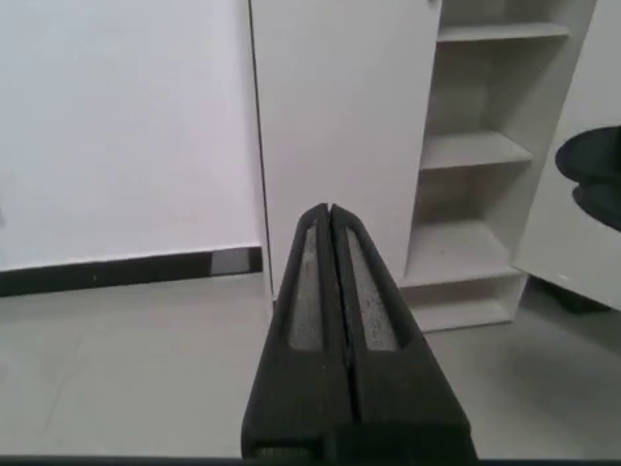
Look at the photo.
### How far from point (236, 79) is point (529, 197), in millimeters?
490

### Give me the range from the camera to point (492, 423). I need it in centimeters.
63

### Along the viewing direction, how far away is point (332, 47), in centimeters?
47

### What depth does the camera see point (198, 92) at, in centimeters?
69

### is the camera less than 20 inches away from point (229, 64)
No

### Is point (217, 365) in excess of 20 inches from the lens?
Yes

